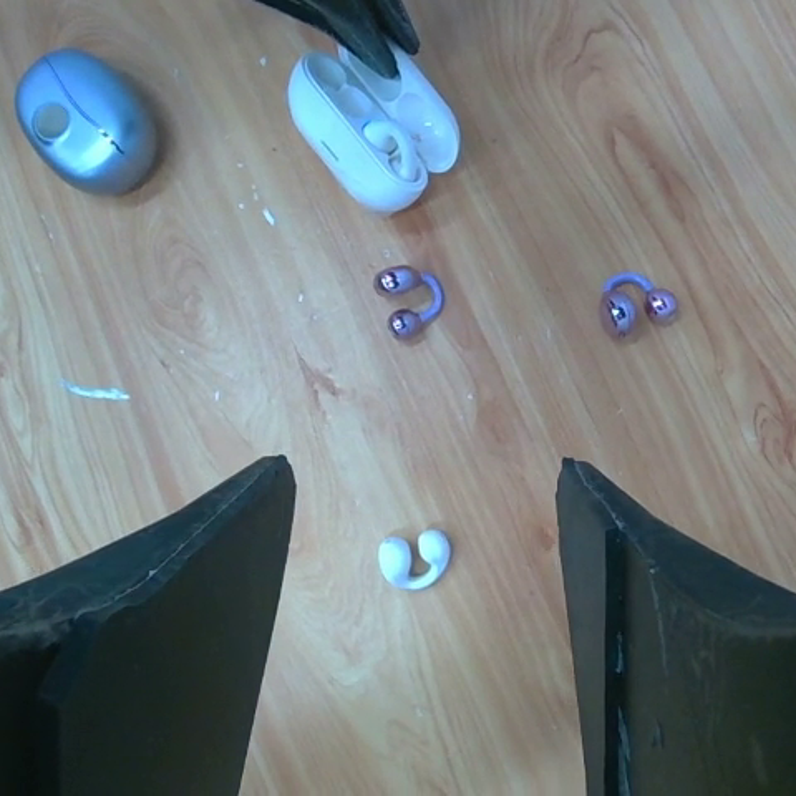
Distance-wise, which is closer to the fingertips: the loose white earbud at pixel 413,559 or the white case at pixel 377,110? Use a full sentence.

Between the loose white earbud at pixel 413,559 and the white case at pixel 377,110, the closer to the fingers is the loose white earbud.

